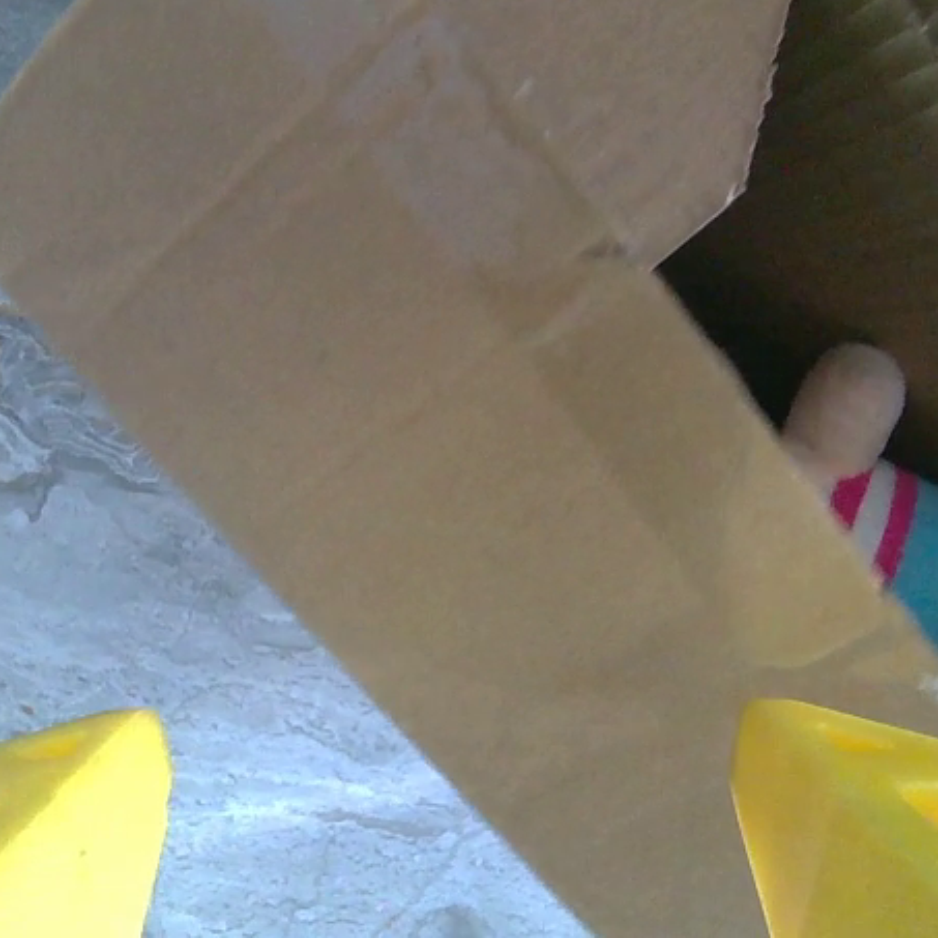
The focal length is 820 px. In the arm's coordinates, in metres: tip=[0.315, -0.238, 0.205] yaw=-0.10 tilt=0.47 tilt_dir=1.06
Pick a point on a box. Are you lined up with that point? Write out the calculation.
Box: at (338, 203)
Going straight down, the gripper lands at: (410, 680)
Error right in the picture ≈ -0.010 m
Error up in the picture ≈ 0.064 m
Picture right, in the arm's axes = (cos(yaw), sin(yaw)) = (cos(-0.10), sin(-0.10)) = (0.995, -0.100)
Picture up, in the arm's axes = (-sin(yaw), cos(yaw)) = (0.100, 0.995)
Move = error right × picture right + error up × picture up = -0.010 × (0.995, -0.100) + 0.064 × (0.100, 0.995) = (-0.004, 0.065) m
New position = tip + move = (0.315, -0.238) + (-0.004, 0.065) = (0.311, -0.173) m
Distance to move = √((-0.004)² + 0.065²) = 0.065 m
Lined up (within 0.02 m)? 0.065 ≥ 0.02, so no
